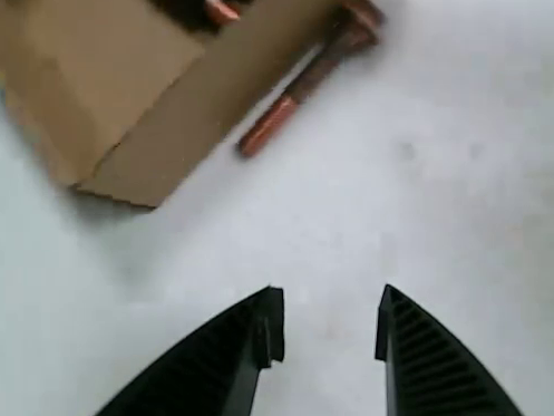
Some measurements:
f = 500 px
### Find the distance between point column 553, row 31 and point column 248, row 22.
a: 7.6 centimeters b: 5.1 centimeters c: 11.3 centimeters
c

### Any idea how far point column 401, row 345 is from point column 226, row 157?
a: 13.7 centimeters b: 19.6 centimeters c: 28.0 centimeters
a

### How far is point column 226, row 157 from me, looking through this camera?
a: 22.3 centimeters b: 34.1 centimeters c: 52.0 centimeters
a

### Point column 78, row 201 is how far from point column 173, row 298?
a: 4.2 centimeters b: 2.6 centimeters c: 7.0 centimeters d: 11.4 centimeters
c

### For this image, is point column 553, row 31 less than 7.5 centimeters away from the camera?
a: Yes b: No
b

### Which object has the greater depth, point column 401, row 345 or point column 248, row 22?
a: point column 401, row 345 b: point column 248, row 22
b

